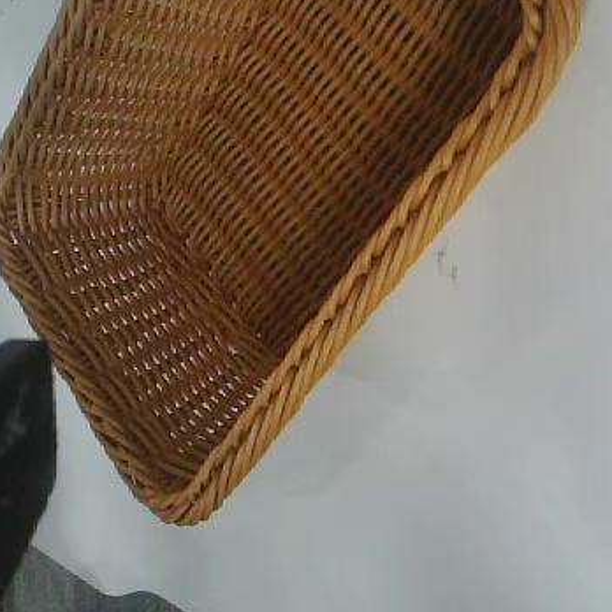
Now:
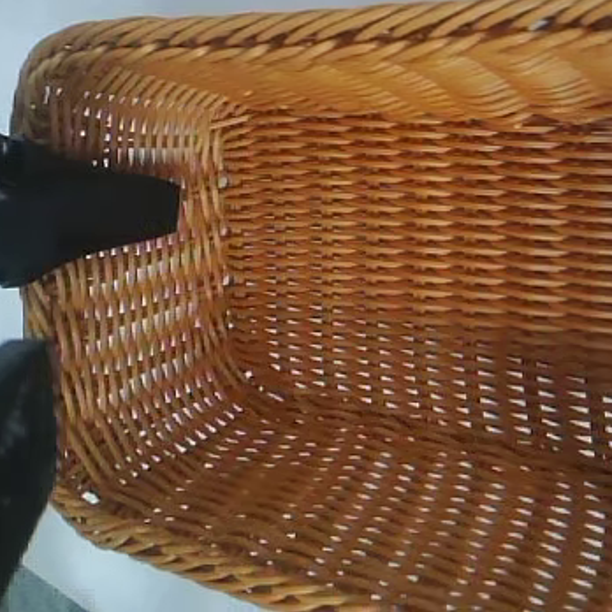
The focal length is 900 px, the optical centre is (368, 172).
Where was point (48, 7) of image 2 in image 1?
out of view
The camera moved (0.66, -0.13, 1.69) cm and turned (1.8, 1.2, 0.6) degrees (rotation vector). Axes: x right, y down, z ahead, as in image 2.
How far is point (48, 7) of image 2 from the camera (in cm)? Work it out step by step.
In image 1: out of view, so can't triangulate
Estimated depth ≈ 44.1 cm
